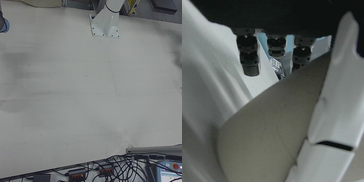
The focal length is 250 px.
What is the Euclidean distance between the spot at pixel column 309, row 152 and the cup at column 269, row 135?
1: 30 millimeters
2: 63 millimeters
1
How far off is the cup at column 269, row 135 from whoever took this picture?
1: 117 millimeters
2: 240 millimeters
1
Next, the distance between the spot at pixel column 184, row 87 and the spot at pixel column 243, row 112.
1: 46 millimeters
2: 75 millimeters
1
